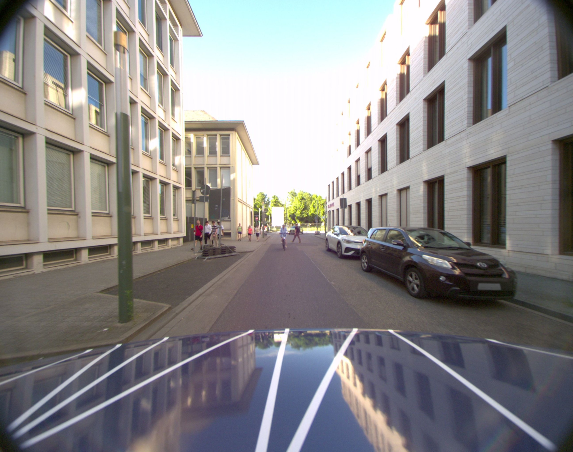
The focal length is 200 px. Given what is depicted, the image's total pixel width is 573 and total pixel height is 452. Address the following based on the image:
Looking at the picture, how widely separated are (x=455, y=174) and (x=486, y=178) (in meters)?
0.95

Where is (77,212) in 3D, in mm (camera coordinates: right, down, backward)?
(-7061, -544, -6772)

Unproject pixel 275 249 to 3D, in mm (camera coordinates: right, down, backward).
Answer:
(-841, 1544, -14657)

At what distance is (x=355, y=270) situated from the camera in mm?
7486

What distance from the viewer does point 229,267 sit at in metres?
8.30

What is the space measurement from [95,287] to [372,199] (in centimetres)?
1620

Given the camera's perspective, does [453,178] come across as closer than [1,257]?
No

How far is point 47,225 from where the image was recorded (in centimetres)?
597

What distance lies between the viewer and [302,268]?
25.6 ft

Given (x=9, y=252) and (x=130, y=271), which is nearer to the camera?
(x=9, y=252)

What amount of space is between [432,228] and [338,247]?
15.8 feet

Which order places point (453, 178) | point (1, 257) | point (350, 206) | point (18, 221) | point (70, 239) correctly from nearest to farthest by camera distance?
point (1, 257), point (18, 221), point (70, 239), point (453, 178), point (350, 206)

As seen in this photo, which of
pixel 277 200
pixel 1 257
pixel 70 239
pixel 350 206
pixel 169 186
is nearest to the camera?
pixel 1 257

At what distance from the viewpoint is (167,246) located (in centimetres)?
1210

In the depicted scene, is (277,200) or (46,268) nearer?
(46,268)

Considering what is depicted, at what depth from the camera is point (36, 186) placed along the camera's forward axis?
5.50 m

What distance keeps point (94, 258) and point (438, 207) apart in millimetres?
14818

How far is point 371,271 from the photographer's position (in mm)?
6238

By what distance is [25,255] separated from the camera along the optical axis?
5.26 m

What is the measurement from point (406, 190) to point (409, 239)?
26.9 ft

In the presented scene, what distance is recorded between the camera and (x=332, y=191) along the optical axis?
2912cm

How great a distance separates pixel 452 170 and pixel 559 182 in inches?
129

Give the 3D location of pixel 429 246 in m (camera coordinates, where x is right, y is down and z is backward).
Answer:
(4.02, 0.51, -5.69)
